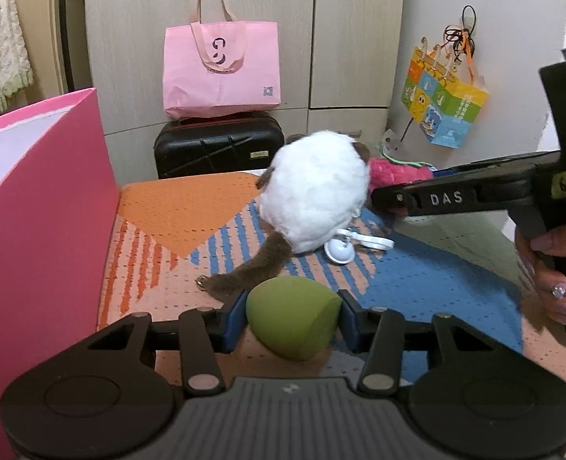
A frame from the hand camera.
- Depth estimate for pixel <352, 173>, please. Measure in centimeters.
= 18.3
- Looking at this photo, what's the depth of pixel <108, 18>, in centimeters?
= 57.7
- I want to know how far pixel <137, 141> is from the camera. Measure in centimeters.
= 85.1
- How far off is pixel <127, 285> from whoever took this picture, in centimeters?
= 18.0
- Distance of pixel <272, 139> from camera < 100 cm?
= Yes.
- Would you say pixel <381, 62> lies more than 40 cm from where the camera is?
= Yes.
